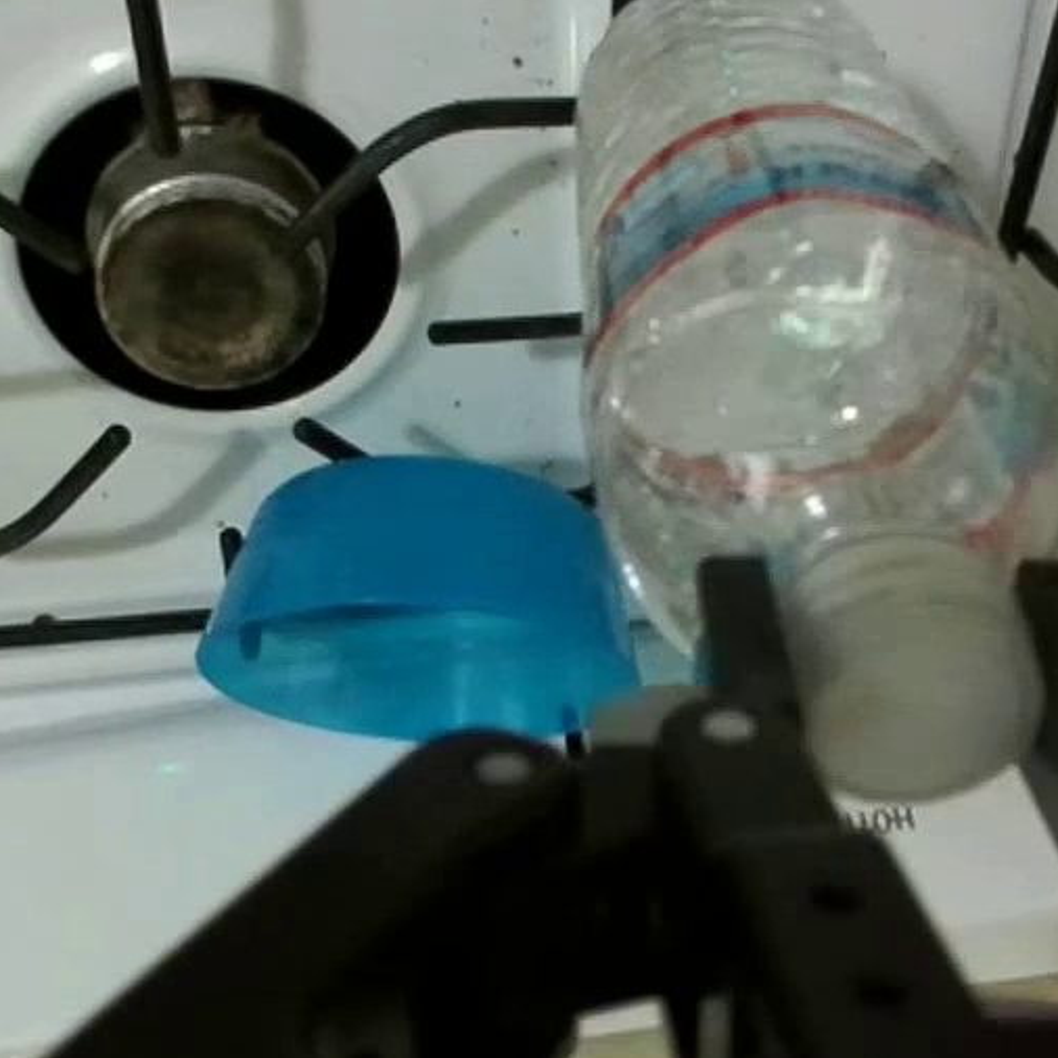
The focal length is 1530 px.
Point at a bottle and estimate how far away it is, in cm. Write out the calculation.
Pixel: (833, 421)
Opposite edges: (586, 392), (1056, 373)
Size in pixels = √((1056 - 586)² + (392 - 373)²) = 470 px
Actual size ≈ 5.9 cm
Depth = focal length × actual size / size in pixels = 1530 × 5.9 / 470 = 19.2 cm
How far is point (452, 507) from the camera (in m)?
0.386
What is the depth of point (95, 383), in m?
0.434
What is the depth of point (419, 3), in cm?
38.7
